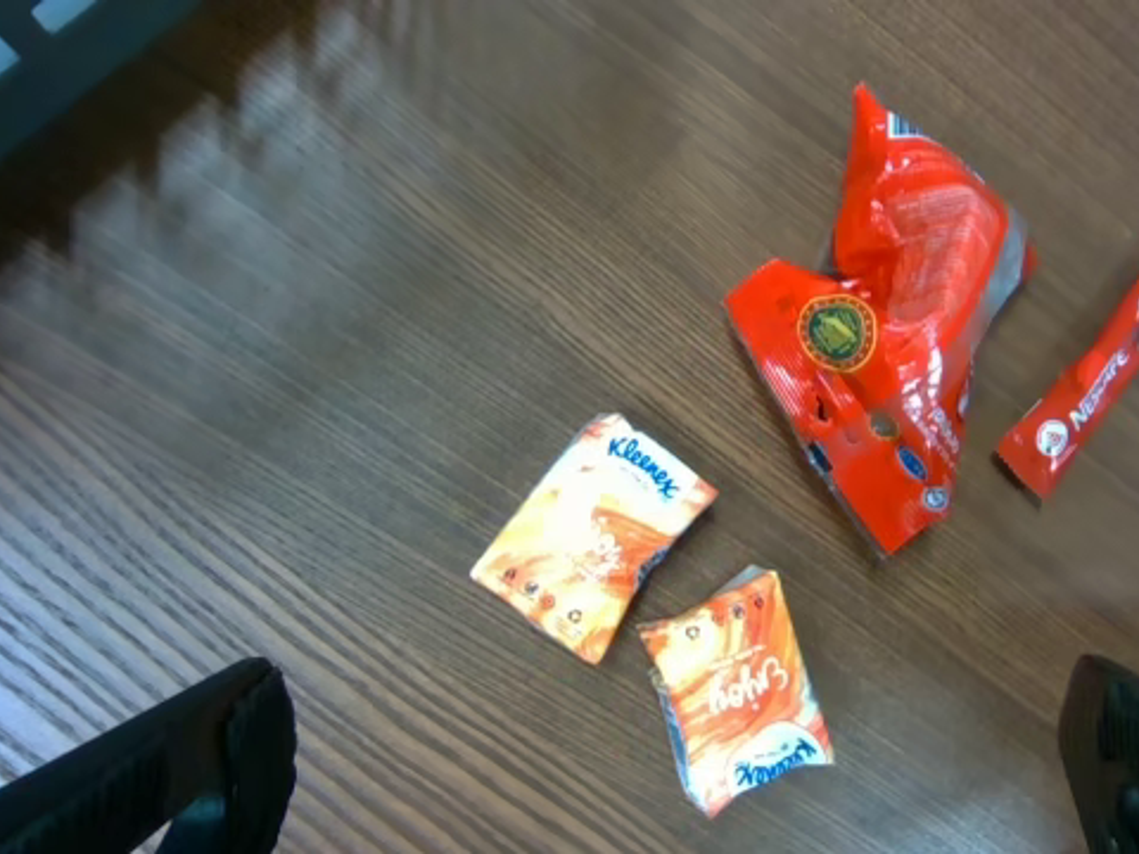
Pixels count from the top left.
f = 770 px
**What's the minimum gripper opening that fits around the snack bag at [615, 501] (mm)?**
48 millimetres.

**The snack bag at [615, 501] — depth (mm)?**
256 millimetres.

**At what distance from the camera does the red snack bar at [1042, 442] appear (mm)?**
323 millimetres.

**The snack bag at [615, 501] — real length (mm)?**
70 millimetres.

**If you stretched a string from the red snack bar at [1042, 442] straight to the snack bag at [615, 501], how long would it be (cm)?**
18.8 centimetres.

